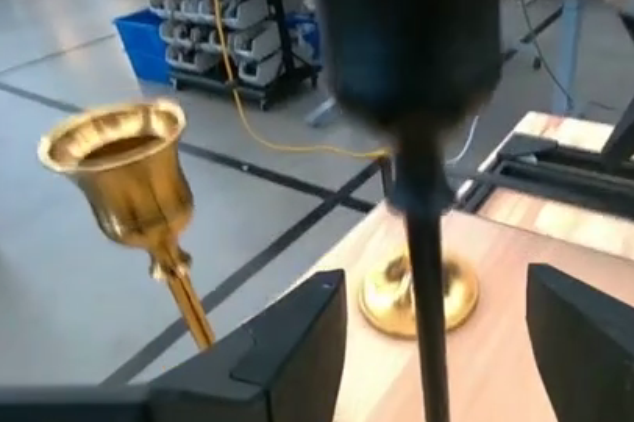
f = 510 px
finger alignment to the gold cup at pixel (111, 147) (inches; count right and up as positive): (-3.1, 1.0)
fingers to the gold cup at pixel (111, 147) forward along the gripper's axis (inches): 0.8
